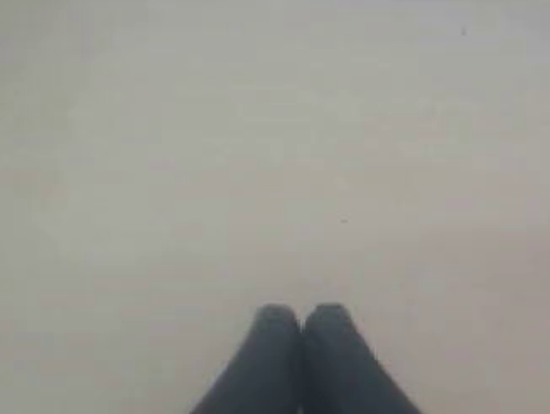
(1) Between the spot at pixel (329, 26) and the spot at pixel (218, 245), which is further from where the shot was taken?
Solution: the spot at pixel (329, 26)
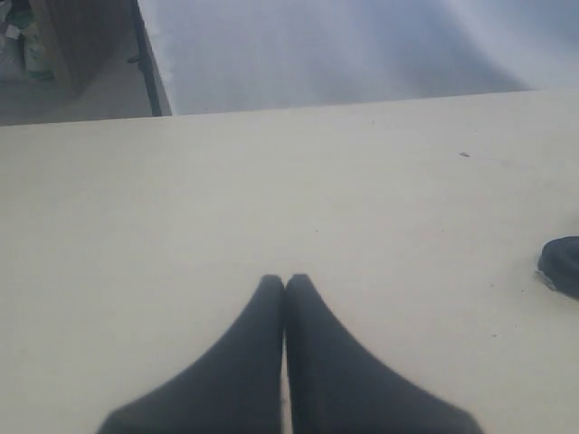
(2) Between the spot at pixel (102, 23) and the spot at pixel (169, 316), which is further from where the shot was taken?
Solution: the spot at pixel (102, 23)
